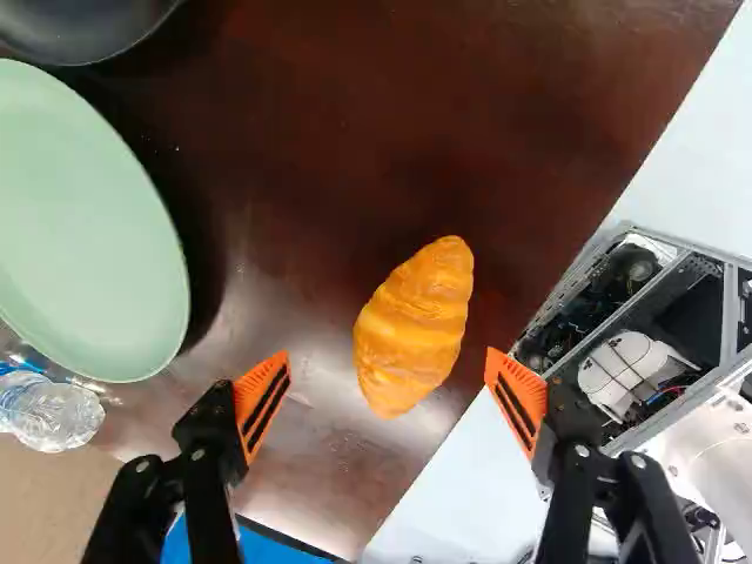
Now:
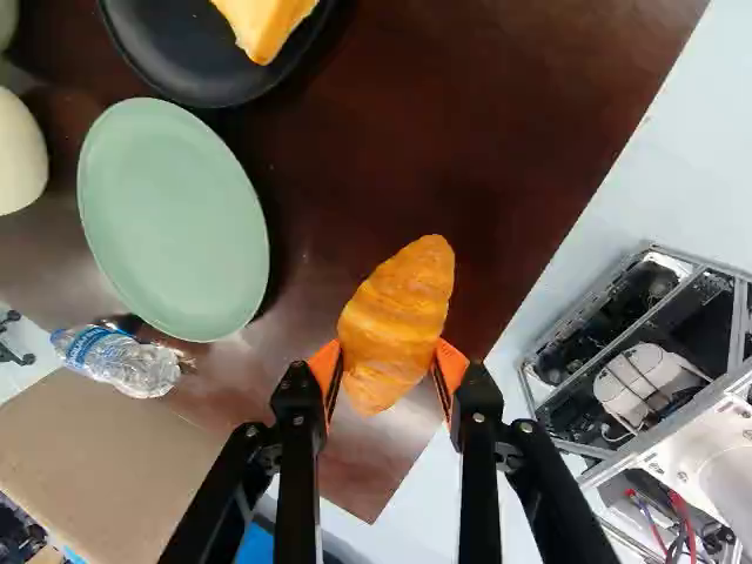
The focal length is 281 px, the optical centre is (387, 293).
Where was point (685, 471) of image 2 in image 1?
[676, 466]
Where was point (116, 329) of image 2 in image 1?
[23, 363]
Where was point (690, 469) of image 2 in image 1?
[681, 463]
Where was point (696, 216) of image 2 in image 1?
[674, 196]
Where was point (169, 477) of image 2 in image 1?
hidden
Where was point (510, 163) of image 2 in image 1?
[517, 139]
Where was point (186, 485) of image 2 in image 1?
hidden
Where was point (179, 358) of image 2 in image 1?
[101, 397]
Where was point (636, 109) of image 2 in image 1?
[690, 63]
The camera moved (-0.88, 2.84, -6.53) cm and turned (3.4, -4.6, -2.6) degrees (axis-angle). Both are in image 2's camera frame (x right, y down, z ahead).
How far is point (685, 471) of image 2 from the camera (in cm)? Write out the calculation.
Same point in image 1: (676, 466)
Lens distortion: too large to triangulate
Depth by eye ≈ 45.0 cm
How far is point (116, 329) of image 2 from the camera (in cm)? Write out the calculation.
Same point in image 1: (23, 363)
Lens distortion: too large to triangulate
Depth by eye ≈ 40.1 cm
